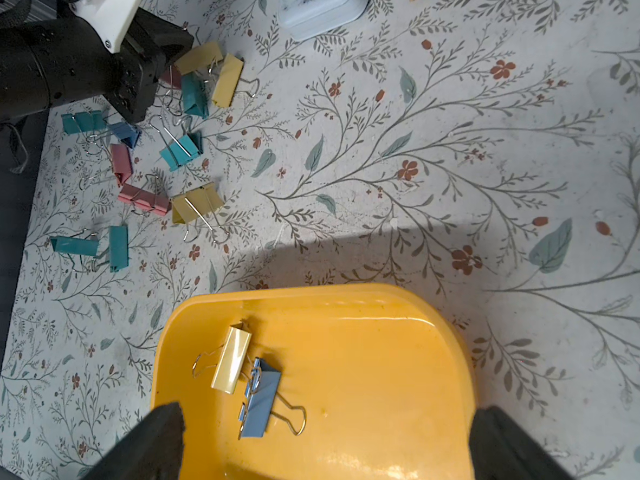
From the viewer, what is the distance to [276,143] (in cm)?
35.9

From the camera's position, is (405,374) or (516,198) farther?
(405,374)

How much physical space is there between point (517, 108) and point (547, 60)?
3.4 centimetres

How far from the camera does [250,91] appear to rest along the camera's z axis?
393 millimetres

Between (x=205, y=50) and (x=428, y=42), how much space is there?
266 millimetres

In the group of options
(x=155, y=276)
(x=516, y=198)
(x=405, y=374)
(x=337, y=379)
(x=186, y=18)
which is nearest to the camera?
(x=516, y=198)

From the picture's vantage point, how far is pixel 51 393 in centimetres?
52.4

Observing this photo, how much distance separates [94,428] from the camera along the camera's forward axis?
0.454 meters

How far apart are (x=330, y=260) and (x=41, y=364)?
1.657ft

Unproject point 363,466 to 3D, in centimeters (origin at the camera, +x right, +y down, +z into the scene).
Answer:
(3.1, 14.5, 26.2)

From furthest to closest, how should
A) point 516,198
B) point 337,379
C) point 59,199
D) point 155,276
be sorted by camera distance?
point 59,199 > point 155,276 > point 337,379 > point 516,198

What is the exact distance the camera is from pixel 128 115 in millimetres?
323

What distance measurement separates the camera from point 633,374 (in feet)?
0.626

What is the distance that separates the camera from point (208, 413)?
1.065 feet

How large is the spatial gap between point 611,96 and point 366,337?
0.699 feet

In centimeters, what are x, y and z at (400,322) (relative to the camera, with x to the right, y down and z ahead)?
(5.7, 5.4, 26.0)

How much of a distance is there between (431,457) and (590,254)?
5.94 inches

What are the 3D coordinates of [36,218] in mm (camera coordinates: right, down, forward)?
(-496, -37, 652)

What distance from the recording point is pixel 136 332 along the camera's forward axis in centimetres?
43.9

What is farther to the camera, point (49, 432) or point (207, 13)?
point (49, 432)

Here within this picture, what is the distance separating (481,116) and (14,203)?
0.778m

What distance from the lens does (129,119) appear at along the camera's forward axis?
0.324 meters

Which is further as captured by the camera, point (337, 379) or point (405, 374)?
point (337, 379)
